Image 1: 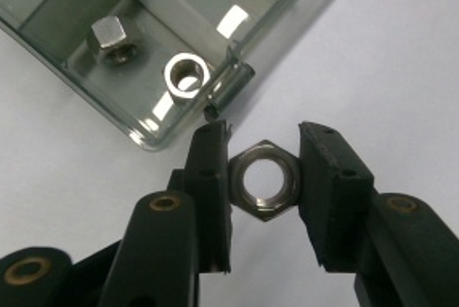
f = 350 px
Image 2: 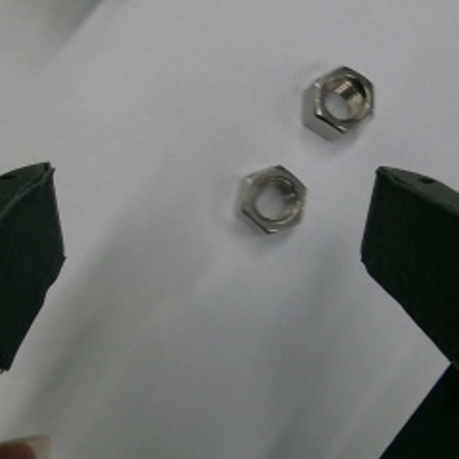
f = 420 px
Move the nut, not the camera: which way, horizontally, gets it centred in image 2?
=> left
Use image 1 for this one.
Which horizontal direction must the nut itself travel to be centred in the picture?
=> right
